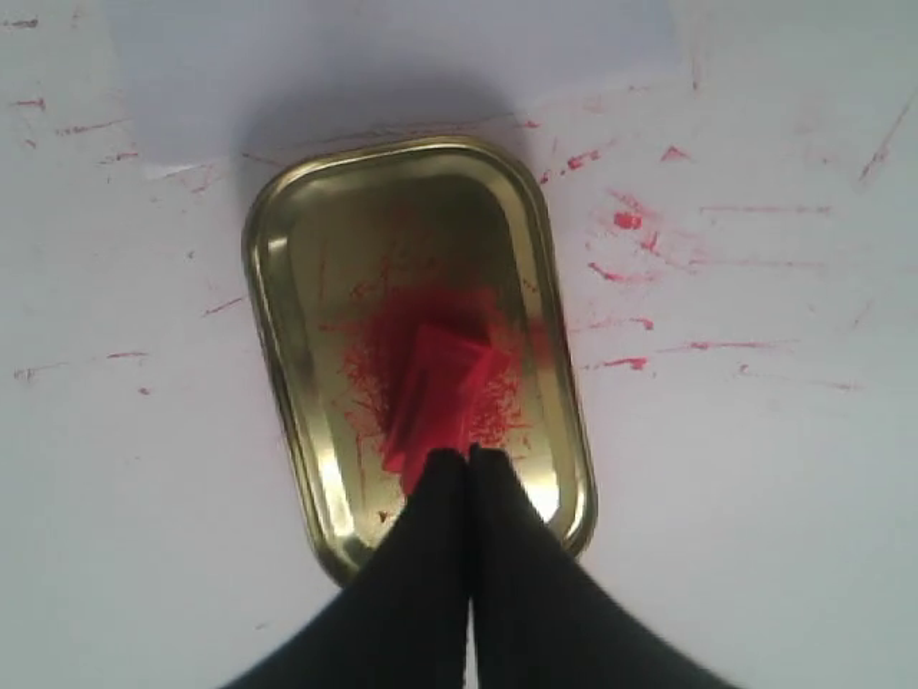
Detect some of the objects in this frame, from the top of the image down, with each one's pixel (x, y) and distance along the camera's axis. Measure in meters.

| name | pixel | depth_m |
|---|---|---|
| white paper sheet | [204, 79] | 0.201 |
| gold metal tray | [324, 240] | 0.205 |
| red cloth | [445, 378] | 0.194 |

